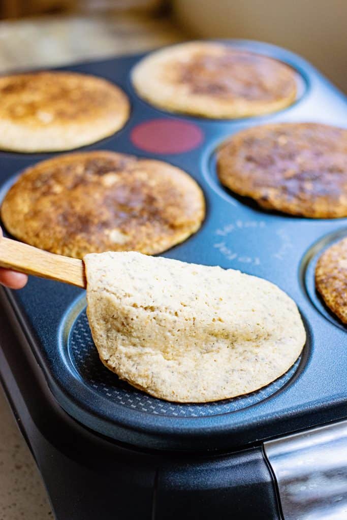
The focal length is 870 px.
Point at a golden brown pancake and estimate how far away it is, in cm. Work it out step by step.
Location: (215, 80)
Endpoints: (132, 74), (296, 87)
Span in the image = sqrt((296 - 132)^2 + (87 - 74)^2) = 165 px
True span ≈ 11.9 cm
Distance from the camera = focal length * true span / span in the image = 870 * 11.9 / 165 = 62.7 cm
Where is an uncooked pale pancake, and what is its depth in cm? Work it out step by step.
Location: (190, 327)
Endpoints: (88, 302), (299, 353)
Span in the image = sqrt((299 - 88)^2 + (353 - 302)^2) = 217 px
True span ≈ 10.2 cm
Distance from the camera = focal length * true span / span in the image = 870 * 10.2 / 217 = 40.9 cm
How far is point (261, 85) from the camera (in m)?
0.626
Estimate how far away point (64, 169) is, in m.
0.533
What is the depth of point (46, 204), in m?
0.507
